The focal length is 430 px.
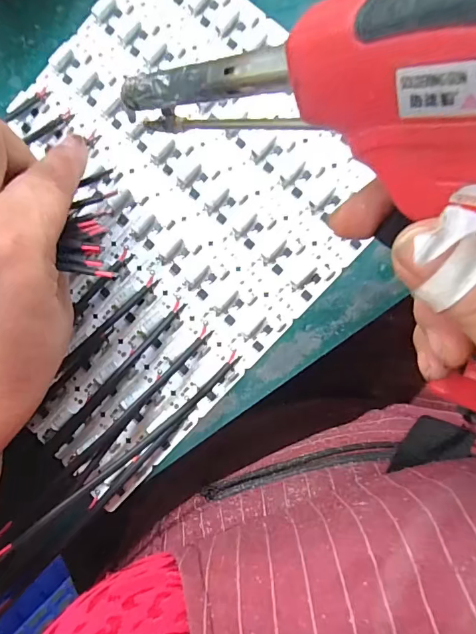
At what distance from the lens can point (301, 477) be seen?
232 mm

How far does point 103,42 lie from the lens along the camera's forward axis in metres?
0.252

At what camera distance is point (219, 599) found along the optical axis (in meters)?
0.144

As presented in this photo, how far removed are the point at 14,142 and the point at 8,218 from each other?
4.7cm

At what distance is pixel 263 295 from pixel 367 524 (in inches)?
4.60

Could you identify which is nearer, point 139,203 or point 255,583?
point 255,583

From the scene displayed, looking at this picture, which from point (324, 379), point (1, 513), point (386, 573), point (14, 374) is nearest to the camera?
point (386, 573)

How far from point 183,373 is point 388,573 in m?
0.128

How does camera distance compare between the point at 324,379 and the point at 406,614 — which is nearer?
the point at 406,614

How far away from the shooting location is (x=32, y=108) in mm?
249

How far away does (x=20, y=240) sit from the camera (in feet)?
0.499

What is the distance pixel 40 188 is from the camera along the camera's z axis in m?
0.173

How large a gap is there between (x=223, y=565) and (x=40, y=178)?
172 mm

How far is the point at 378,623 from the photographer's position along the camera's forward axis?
0.396ft

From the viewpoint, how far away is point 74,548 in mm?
305

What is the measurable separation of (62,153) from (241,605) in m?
0.198

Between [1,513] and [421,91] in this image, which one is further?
[1,513]

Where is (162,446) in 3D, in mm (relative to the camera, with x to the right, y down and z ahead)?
(-40, 69, 216)

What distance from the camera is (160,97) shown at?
0.599 ft

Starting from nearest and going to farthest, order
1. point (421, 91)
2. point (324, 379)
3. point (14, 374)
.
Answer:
point (421, 91)
point (14, 374)
point (324, 379)

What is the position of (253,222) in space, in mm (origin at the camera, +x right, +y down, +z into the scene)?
(7, -47, 229)

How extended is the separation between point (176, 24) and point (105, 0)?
1.62 inches

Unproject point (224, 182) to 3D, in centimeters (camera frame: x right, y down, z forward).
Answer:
(-0.8, -6.9, 23.4)
